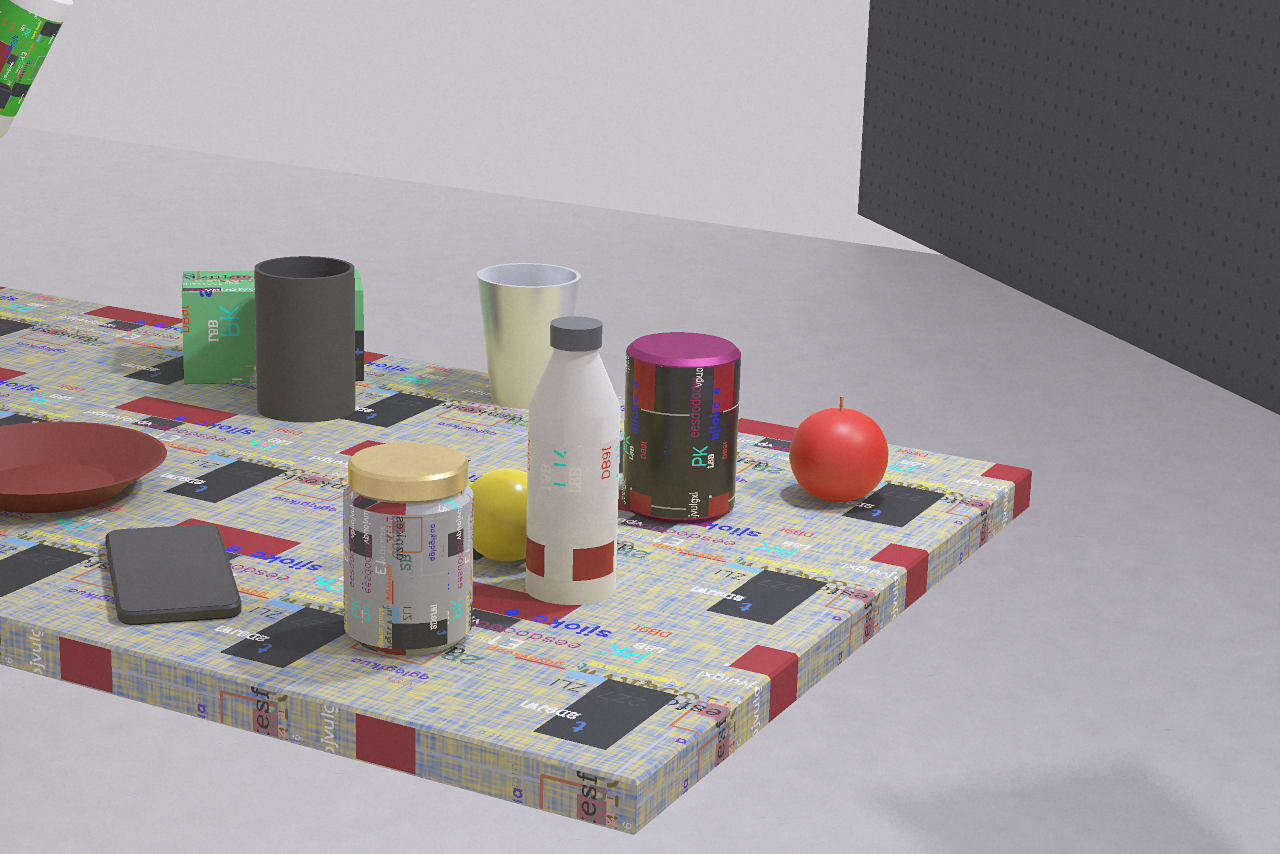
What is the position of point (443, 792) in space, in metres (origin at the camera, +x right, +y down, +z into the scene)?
(-0.252, 0.468, 3.040)

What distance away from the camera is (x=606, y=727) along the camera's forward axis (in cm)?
122.3

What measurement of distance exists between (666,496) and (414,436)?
0.819ft

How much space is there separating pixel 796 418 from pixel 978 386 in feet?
1.569

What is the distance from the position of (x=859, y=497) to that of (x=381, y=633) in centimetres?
40.0

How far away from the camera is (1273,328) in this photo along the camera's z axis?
479.9cm

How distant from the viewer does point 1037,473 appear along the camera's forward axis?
172.70 inches

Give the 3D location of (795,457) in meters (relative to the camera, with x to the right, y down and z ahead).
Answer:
(0.102, 0.020, 1.565)

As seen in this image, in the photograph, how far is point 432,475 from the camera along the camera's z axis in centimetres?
127.9

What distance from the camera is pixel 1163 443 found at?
459.1cm

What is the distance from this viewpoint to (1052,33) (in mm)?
5525

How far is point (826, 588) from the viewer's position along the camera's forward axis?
4.674ft

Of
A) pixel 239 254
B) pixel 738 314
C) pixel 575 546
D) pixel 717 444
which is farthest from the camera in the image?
pixel 239 254

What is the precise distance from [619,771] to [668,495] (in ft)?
1.216

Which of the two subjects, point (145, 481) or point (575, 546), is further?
point (145, 481)

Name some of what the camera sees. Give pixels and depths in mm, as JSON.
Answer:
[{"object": "cup", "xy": [522, 324], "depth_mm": 1737}, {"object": "jar", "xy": [408, 548], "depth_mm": 1282}]

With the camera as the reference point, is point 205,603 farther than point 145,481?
No

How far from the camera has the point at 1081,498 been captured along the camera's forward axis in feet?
13.958
